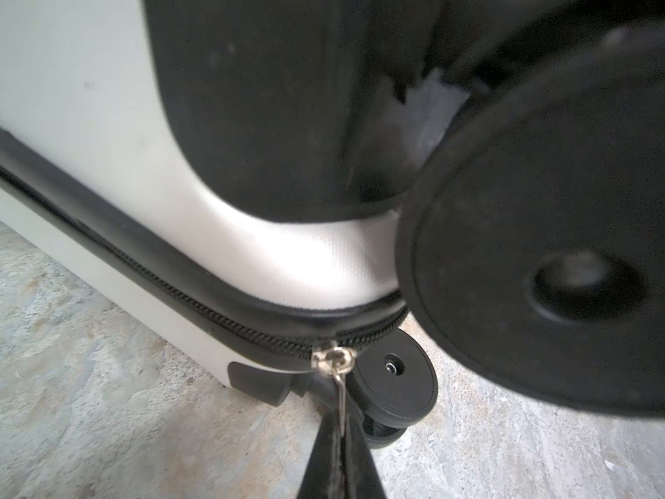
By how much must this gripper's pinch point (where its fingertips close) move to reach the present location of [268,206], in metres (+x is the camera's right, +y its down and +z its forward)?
(-0.014, -0.064, -0.031)

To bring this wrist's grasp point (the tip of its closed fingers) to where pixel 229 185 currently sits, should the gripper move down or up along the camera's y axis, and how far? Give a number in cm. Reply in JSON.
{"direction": "up", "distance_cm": 6.8}

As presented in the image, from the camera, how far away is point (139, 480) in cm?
13.4

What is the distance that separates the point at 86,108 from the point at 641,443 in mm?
369

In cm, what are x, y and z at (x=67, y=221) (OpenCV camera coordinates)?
(-9.7, -1.0, 10.4)

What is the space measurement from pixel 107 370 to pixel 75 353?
0.02 metres

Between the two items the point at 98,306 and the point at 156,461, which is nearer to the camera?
the point at 156,461

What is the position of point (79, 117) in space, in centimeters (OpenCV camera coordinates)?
(-5.7, -2.8, 6.6)

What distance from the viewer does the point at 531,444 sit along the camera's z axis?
0.19 meters

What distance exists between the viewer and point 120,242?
0.08 metres

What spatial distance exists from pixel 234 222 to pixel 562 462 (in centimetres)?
26.1

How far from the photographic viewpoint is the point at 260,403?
16.8 cm

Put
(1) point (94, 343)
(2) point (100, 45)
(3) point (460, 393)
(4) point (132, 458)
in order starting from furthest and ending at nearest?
(3) point (460, 393) > (1) point (94, 343) > (4) point (132, 458) > (2) point (100, 45)

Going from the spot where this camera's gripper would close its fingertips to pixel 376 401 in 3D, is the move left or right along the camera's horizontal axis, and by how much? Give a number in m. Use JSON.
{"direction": "right", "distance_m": 0.025}

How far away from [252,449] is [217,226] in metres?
0.14

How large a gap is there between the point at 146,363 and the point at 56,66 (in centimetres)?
15.9

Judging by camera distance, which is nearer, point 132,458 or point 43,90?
point 43,90

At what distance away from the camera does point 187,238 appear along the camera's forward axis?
7.3 cm

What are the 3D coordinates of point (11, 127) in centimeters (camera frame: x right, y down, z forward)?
(-8.6, -3.1, 7.7)

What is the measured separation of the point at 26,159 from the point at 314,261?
86 millimetres

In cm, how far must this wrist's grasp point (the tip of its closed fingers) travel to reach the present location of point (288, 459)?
8.5

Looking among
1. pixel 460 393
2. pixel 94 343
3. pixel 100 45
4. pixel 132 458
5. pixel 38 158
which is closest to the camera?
pixel 100 45

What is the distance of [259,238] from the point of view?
0.07 metres

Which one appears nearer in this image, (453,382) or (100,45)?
(100,45)

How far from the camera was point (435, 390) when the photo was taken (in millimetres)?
171

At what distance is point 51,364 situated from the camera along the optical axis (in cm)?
15.9

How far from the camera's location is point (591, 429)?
20.5 centimetres
